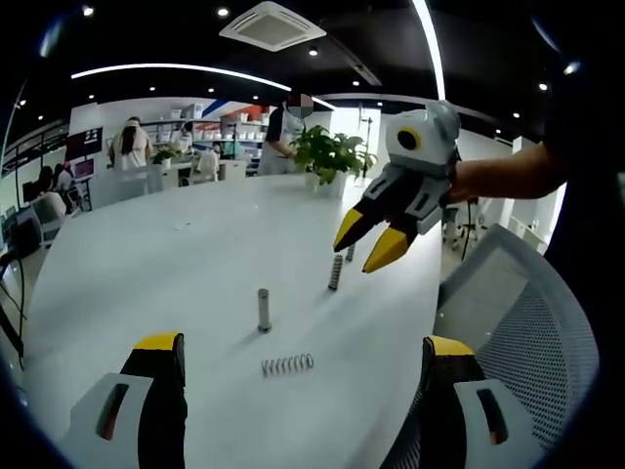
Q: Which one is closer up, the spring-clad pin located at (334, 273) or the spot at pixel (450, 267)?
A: The spring-clad pin located at (334, 273).
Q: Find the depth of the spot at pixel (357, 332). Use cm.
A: Around 23.7 cm.
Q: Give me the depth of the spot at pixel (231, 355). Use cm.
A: Around 18.7 cm.
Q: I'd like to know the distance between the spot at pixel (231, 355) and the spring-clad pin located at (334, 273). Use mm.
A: Around 180 mm.
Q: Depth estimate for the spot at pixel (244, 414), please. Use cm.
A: Around 12.8 cm.
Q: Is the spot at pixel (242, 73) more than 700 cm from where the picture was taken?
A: Nope.
